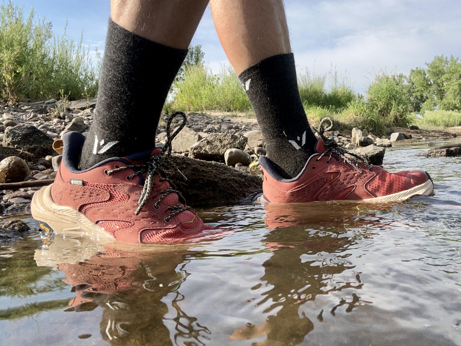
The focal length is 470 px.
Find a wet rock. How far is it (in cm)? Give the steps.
Pixel: (219, 186)
Endpoints: (167, 173), (260, 192)
Apparent span = √((260 − 167)² + (192 − 173)²) = 95 px
True span ≈ 17.9 cm
Distance = focal length × true span ÷ apparent span = 470 × 17.9 ÷ 95 = 88.6 cm
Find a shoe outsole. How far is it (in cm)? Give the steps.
Pixel: (390, 198)
Endpoints: (256, 200), (433, 191)
Apparent span = √((433 − 256)² + (200 − 191)²) = 177 px
True span ≈ 28.5 cm
Distance = focal length × true span ÷ apparent span = 470 × 28.5 ÷ 177 = 75.7 cm
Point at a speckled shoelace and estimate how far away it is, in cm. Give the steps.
Pixel: (159, 169)
Endpoints: (136, 215), (170, 115)
Apparent span = √((170 − 136)² + (215 − 115)²) = 106 px
True span ≈ 13.4 cm
Distance = focal length × true span ÷ apparent span = 470 × 13.4 ÷ 106 = 59.4 cm
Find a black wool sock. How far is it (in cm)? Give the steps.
Pixel: (129, 95)
Endpoints: (106, 158), (149, 40)
Apparent span = √((149 − 106)² + (158 − 40)²) = 126 px
True span ≈ 15.3 cm
Distance = focal length × true span ÷ apparent span = 470 × 15.3 ÷ 126 = 57.1 cm
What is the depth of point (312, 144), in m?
0.781
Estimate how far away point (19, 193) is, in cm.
88.8
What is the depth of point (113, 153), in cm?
60.0
